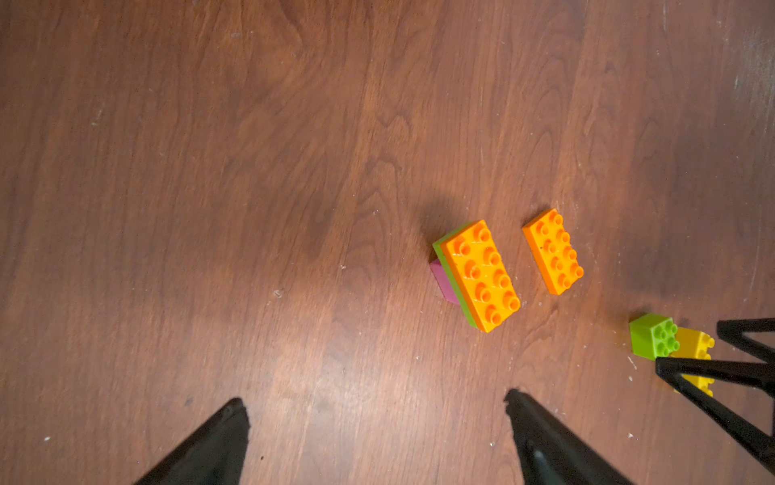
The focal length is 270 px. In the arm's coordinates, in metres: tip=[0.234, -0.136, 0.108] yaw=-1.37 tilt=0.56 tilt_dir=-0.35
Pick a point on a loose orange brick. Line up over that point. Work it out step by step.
Loose orange brick: at (553, 251)
Spot straight below the gripper: (337, 327)
Offset right in the image ≈ 0.178 m
Offset up in the image ≈ 0.048 m
Image right, in the arm's axes = (cos(yaw), sin(yaw)) = (cos(-1.37), sin(-1.37)) = (0.199, -0.980)
Image up, in the arm's axes = (-sin(yaw), cos(yaw)) = (0.980, 0.199)
Move = offset right · image right + offset up · image up = 0.178 · (0.199, -0.980) + 0.048 · (0.980, 0.199) = (0.082, -0.165) m
Goal = tip + move = (0.234, -0.136) + (0.082, -0.165) = (0.316, -0.301) m
Distance to move = √(0.082² + (-0.165)²) = 0.184 m
Lined up to begin with (within 0.02 m)? 0.184 ≥ 0.02, so no
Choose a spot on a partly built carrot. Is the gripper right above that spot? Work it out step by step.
Partly built carrot: at (482, 274)
Spot straight below the gripper: (337, 327)
Offset right in the image ≈ 0.088 m
Offset up in the image ≈ 0.034 m
Image right, in the arm's axes = (cos(yaw), sin(yaw)) = (cos(-1.37), sin(-1.37)) = (0.199, -0.980)
Image up, in the arm's axes = (-sin(yaw), cos(yaw)) = (0.980, 0.199)
Move = offset right · image right + offset up · image up = 0.088 · (0.199, -0.980) + 0.034 · (0.980, 0.199) = (0.051, -0.079) m
Goal = tip + move = (0.234, -0.136) + (0.051, -0.079) = (0.285, -0.215) m
Distance to move = √(0.051² + (-0.079)²) = 0.094 m
Lined up (within 0.02 m)? 0.094 ≥ 0.02, so no
